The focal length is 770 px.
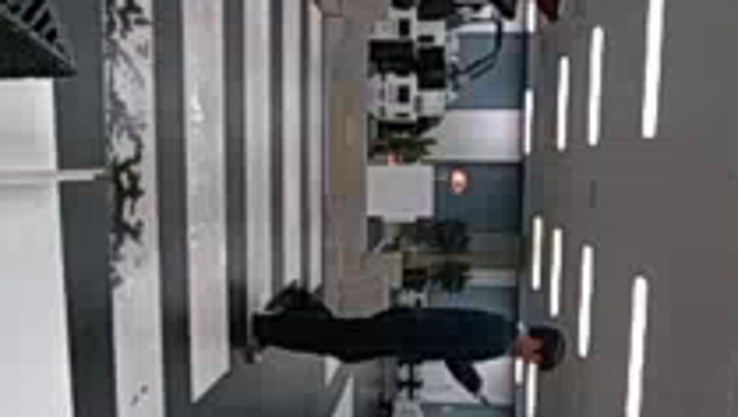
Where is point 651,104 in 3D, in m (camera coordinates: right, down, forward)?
(2.232, -0.817, 6.215)

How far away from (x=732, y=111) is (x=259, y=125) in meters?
2.713

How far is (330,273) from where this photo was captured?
261.98 inches

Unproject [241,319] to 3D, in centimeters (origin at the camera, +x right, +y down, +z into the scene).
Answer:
(-66.4, 58.2, 394.8)

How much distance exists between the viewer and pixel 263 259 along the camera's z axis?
440.2cm

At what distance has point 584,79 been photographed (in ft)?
30.380

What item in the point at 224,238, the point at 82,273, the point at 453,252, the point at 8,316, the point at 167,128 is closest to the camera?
the point at 8,316

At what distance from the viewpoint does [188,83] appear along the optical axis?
3130mm

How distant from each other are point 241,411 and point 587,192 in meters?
5.840

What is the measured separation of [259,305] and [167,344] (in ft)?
4.662

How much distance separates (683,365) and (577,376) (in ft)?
12.160

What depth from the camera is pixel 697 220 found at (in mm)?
5048

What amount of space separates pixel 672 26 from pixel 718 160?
1518 mm

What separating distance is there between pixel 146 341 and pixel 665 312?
420.2 centimetres

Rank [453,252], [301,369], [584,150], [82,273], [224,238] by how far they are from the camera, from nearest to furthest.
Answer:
[82,273]
[224,238]
[301,369]
[584,150]
[453,252]

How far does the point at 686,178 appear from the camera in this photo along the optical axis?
5316mm

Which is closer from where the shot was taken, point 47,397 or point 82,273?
point 47,397

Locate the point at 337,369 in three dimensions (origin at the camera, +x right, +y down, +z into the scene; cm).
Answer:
(-31.6, 158.9, 745.8)

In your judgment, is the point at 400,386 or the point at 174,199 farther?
the point at 400,386

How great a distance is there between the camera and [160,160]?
2.804 meters

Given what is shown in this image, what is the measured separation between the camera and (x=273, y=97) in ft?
15.067

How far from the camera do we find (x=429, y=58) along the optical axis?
954.3 centimetres

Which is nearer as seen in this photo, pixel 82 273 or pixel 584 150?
pixel 82 273
